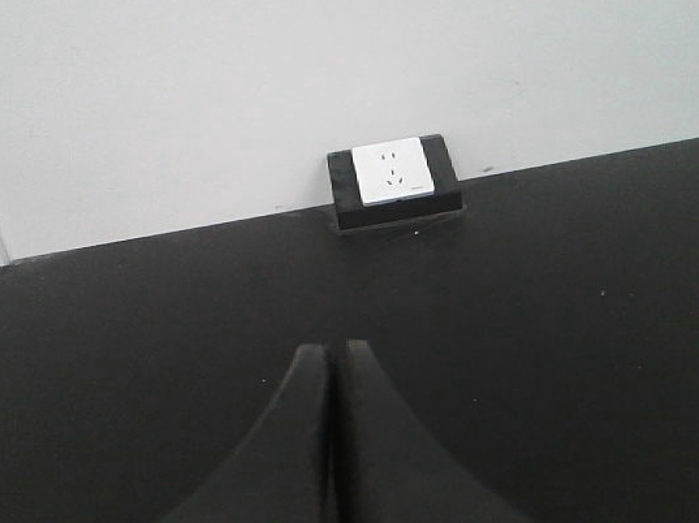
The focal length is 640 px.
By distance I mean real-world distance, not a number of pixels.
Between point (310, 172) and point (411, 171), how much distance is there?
13.5cm

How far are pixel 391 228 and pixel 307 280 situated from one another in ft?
0.439

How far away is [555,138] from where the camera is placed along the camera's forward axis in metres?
0.825

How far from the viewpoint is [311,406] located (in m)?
0.093

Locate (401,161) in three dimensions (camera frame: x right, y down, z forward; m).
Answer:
(0.063, -0.120, 0.768)

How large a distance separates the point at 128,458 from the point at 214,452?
6.4 cm

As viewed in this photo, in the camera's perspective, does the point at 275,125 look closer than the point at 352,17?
No

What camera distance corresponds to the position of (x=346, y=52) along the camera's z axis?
2.440 ft

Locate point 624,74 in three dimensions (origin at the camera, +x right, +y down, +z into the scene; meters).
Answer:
(0.338, -0.231, 0.794)

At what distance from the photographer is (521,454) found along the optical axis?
0.420 m

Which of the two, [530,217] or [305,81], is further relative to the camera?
[305,81]

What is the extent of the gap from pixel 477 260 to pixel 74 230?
0.508m

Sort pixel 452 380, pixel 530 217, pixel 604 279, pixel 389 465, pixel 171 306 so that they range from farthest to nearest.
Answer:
pixel 530 217 > pixel 171 306 > pixel 604 279 > pixel 452 380 > pixel 389 465

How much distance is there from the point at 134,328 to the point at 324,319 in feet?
0.624

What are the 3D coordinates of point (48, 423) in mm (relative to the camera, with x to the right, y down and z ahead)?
(-240, 129, 517)

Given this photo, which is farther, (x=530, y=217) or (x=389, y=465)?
(x=530, y=217)

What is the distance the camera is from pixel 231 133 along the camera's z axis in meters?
0.776

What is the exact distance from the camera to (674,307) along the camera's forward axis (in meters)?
0.531

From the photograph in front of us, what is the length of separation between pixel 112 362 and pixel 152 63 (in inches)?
13.85

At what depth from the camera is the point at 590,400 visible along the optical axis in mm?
453

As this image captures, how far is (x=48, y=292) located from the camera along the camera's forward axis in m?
0.722

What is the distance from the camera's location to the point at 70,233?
81.4cm

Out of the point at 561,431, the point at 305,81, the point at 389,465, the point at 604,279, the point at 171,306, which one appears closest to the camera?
the point at 389,465
